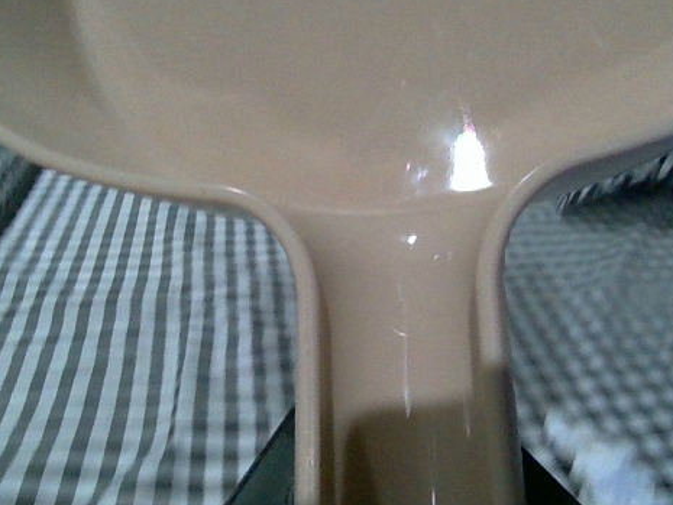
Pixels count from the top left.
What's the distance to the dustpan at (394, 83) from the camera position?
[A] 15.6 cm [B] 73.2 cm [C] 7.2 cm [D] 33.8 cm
A
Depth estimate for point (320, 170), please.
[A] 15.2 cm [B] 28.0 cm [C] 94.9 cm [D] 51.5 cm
A
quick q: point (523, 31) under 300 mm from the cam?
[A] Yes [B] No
A
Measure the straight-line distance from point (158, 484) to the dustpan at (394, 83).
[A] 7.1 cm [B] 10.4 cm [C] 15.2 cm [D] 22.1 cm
D
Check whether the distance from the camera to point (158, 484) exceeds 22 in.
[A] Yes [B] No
B
